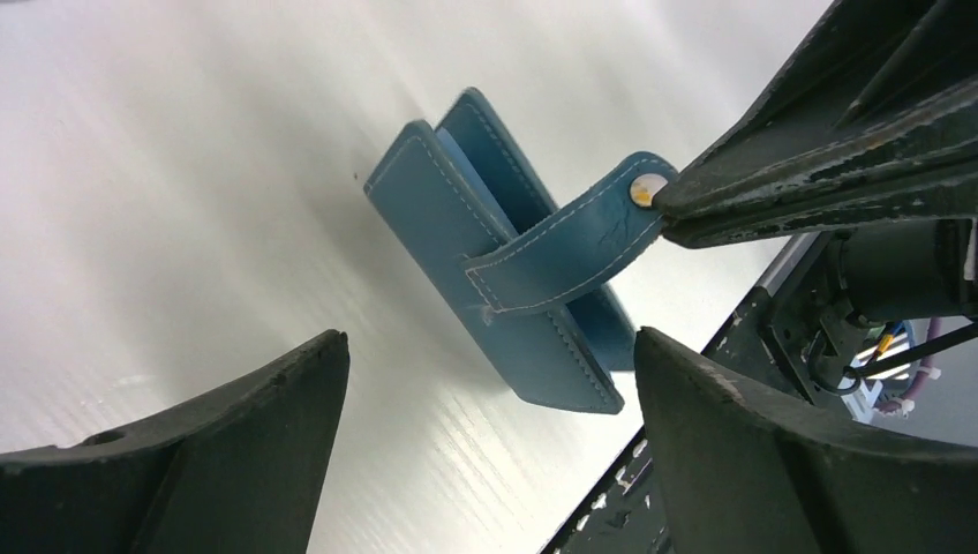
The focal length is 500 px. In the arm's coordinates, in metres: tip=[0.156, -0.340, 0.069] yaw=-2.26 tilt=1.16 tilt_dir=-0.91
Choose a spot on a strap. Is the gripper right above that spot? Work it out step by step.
Strap: at (581, 245)
Where the gripper would land: (425, 355)
Error right in the image ≈ 0.002 m
Error up in the image ≈ 0.018 m
Image right, in the arm's axes = (cos(yaw), sin(yaw)) = (cos(-2.26), sin(-2.26)) = (-0.636, -0.772)
Image up, in the arm's axes = (-sin(yaw), cos(yaw)) = (0.772, -0.636)
Move = error right · image right + error up · image up = 0.002 · (-0.636, -0.772) + 0.018 · (0.772, -0.636) = (0.013, -0.013) m
New position = tip + move = (0.156, -0.340) + (0.013, -0.013) = (0.169, -0.353) m
Distance to move = √(0.013² + (-0.013)²) = 0.018 m
Lined up (within 0.02 m)? 0.018 < 0.02, so yes
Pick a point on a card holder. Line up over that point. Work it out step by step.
Card holder: at (520, 259)
Where the gripper would land: (425, 355)
Error right in the image ≈ -0.006 m, ignoring height (the point only appears right of the landing spot because of the viewpoint)
Error up in the image ≈ 0.017 m
Image right, in the arm's axes = (cos(yaw), sin(yaw)) = (cos(-2.26), sin(-2.26)) = (-0.636, -0.772)
Image up, in the arm's axes = (-sin(yaw), cos(yaw)) = (0.772, -0.636)
Move = error right · image right + error up · image up = -0.006 · (-0.636, -0.772) + 0.017 · (0.772, -0.636) = (0.017, -0.006) m
New position = tip + move = (0.156, -0.340) + (0.017, -0.006) = (0.173, -0.346) m
Distance to move = √(0.017² + (-0.006)²) = 0.018 m
Lined up before the move (within 0.02 m)? 0.018 < 0.02, so yes
